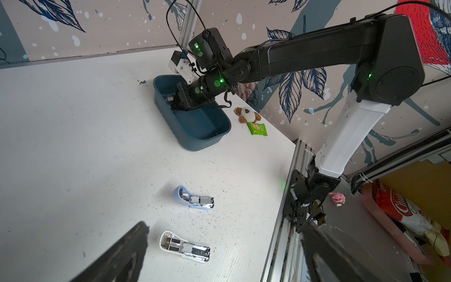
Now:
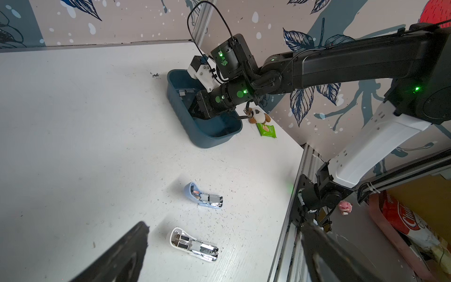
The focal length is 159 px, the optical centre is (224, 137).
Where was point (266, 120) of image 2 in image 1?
[256, 118]
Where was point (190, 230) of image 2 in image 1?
[182, 233]
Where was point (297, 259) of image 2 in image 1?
[291, 253]
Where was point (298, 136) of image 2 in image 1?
[290, 133]
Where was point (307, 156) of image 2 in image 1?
[300, 151]
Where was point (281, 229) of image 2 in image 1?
[274, 225]
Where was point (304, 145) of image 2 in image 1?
[296, 141]
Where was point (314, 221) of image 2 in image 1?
[308, 214]
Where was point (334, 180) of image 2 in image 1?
[319, 172]
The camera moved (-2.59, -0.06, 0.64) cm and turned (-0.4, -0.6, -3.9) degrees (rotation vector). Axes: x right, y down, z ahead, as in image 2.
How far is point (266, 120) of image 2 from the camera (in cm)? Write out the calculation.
In image 1: (256, 118)
Lens distortion: small
Without the rotation = (256, 118) rotated by (0.4, 0.6, 3.9) degrees = (259, 119)
Shift in x = 259 - 266 = -7 px, too small to triangulate
Estimated depth ≈ 64.7 cm
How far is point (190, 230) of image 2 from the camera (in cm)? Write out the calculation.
In image 1: (182, 233)
Lens distortion: small, but non-square pixels can throw off triangulation
Estimated depth ≈ 31.3 cm
